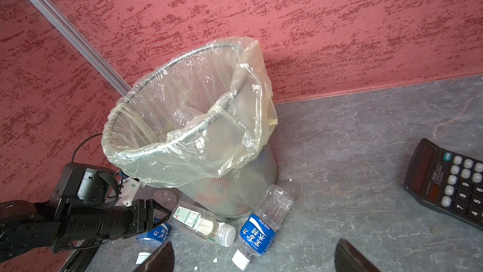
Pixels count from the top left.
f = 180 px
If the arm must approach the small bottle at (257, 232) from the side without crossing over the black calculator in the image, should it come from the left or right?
Left.
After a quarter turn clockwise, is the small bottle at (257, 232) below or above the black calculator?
Above.
